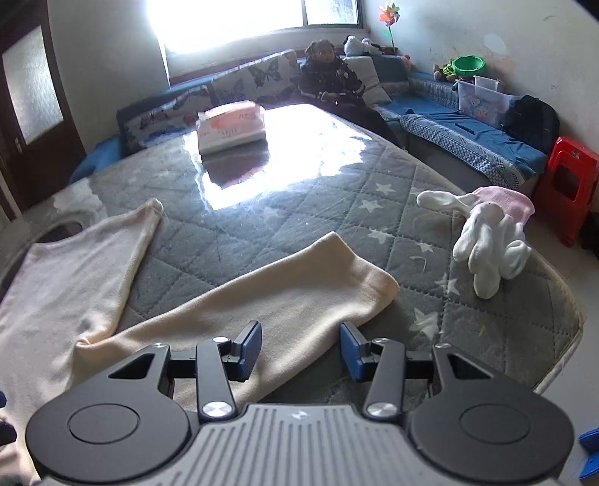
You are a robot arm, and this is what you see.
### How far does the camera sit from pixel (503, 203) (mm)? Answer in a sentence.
In this image, the depth of pixel (503, 203) is roughly 237 mm.

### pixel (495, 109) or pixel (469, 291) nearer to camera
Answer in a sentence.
Of pixel (495, 109) and pixel (469, 291), nearest the camera position is pixel (469, 291).

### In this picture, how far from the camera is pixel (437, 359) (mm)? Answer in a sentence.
The camera is separated from pixel (437, 359) by 74 mm.

